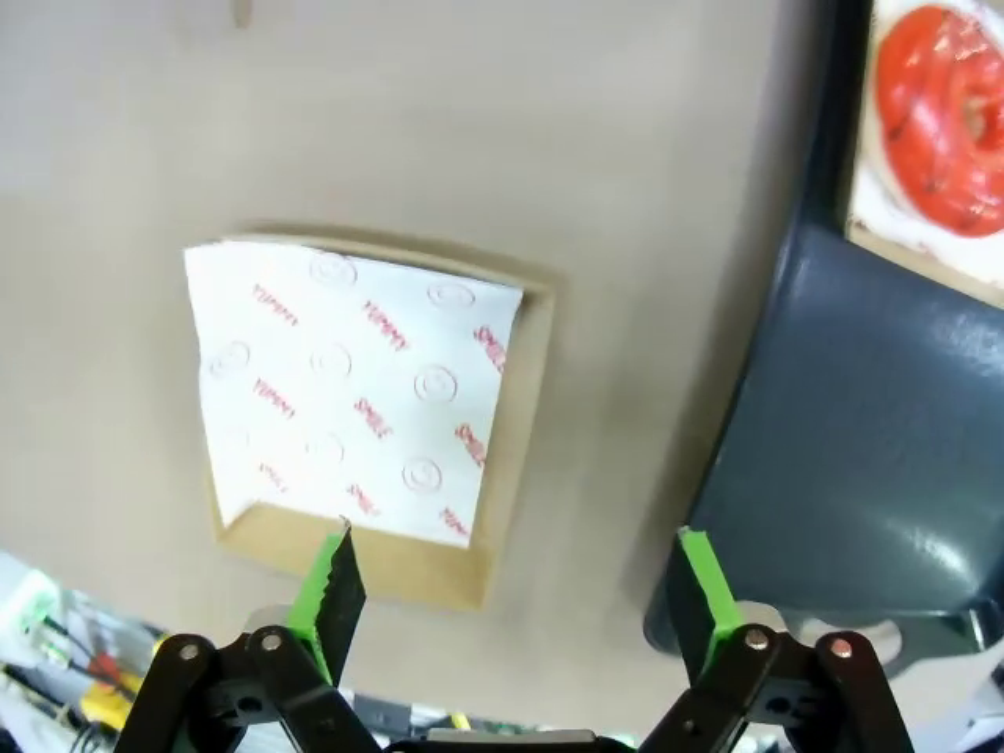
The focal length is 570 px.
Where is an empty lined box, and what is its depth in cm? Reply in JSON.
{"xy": [526, 408], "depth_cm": 23.8}
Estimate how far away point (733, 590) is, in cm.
26.3
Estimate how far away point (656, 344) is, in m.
0.226
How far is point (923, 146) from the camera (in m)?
0.150
